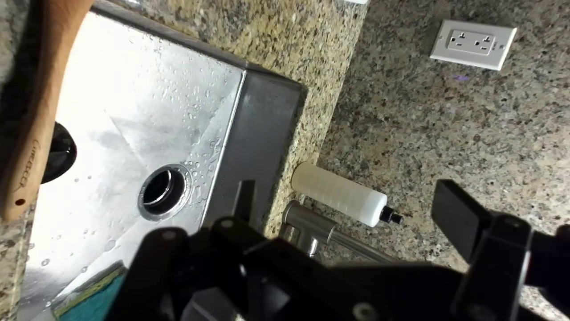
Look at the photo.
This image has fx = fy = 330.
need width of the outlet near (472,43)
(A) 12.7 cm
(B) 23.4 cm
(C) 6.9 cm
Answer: C
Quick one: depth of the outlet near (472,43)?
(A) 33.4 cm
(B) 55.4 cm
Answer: B
